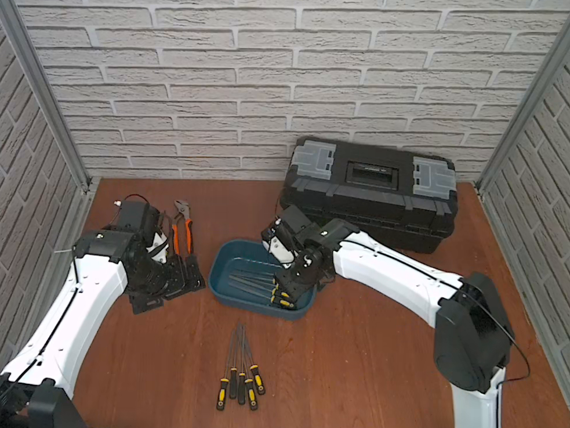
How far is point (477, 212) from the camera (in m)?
1.174
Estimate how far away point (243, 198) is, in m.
1.236
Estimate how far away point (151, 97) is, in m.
1.057
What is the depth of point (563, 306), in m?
0.941
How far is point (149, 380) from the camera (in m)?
0.870
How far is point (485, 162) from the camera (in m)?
1.215
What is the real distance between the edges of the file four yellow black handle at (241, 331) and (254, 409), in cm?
16.2
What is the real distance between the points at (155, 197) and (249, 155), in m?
0.294
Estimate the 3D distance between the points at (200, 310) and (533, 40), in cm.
97.1
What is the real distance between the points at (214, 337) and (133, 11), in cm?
72.3
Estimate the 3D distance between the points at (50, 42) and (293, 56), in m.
0.549
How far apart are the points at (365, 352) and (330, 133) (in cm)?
57.3
